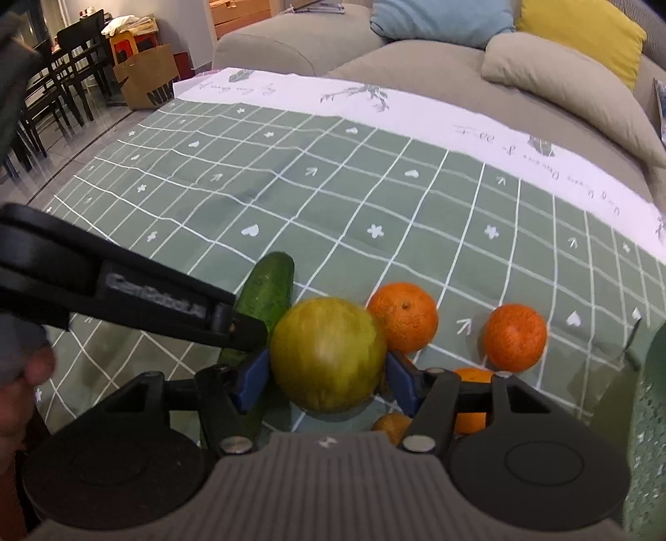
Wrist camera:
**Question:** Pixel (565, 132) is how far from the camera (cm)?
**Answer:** Roughly 38 cm.

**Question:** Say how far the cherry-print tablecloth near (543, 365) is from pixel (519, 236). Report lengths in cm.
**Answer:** I can't see the cherry-print tablecloth here.

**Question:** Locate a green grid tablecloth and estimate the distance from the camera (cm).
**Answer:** (291, 200), 29 cm

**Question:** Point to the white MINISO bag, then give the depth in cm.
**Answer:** This photo doesn't show any white MINISO bag.

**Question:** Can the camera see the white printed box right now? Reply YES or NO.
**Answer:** NO.

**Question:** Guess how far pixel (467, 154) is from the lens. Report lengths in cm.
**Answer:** Roughly 33 cm.

